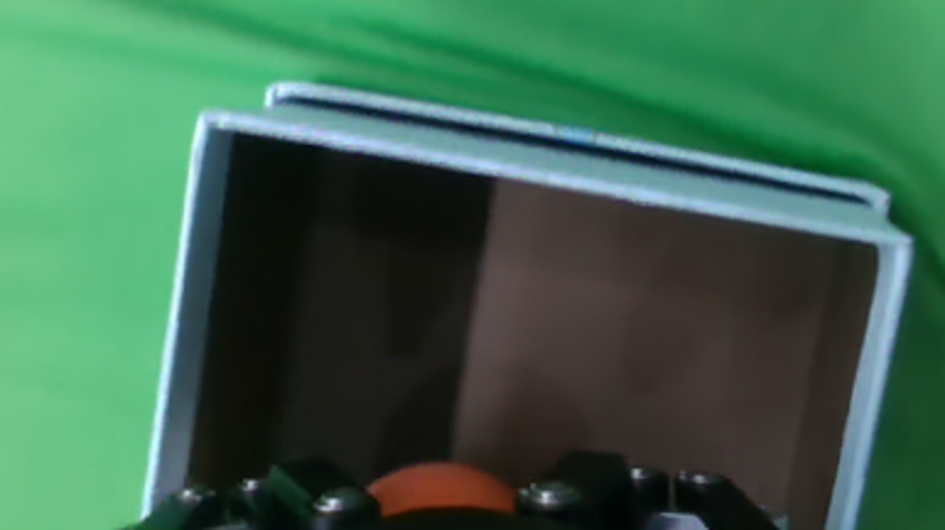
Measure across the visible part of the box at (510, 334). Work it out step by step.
Actual span: about 15.1 cm
Opposite edges: (176, 288), (881, 387)
Span in the image = sqrt((881 - 176)^2 + (387 - 288)^2) = 712 px
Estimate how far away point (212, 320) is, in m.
0.263
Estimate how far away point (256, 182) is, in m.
0.280
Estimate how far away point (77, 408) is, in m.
0.328
